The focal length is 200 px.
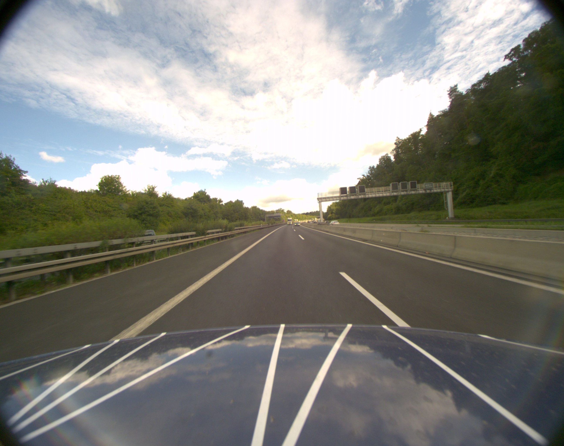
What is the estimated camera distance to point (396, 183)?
41.2 m

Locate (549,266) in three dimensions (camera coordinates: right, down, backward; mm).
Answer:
(6377, 982, -4734)

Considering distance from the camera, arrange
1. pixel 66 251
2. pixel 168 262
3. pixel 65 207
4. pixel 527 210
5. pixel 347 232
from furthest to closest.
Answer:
pixel 527 210 → pixel 65 207 → pixel 347 232 → pixel 168 262 → pixel 66 251

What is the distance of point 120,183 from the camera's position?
4196cm

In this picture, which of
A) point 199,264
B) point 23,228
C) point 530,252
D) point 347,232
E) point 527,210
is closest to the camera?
point 530,252

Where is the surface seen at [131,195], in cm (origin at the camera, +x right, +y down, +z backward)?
(-3297, -641, -4292)

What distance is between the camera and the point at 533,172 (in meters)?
39.7

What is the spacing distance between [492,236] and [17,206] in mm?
45479

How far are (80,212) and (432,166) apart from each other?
95077 mm

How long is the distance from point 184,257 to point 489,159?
81127mm

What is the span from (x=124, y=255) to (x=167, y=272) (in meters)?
2.43

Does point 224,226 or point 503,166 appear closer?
point 224,226

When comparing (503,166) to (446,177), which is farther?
(446,177)

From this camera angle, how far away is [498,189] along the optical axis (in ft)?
135

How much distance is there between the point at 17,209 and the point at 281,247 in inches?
1396

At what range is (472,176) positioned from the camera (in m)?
49.3

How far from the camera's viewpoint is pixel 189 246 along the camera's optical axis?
14129 mm

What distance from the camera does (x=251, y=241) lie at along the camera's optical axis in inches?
727

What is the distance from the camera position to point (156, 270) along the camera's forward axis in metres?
7.75

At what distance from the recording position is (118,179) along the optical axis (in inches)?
1662

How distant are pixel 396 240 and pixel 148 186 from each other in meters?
57.6

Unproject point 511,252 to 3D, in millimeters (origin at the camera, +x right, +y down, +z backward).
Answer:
(6401, 755, -5549)

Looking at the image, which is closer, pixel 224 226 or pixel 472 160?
pixel 224 226
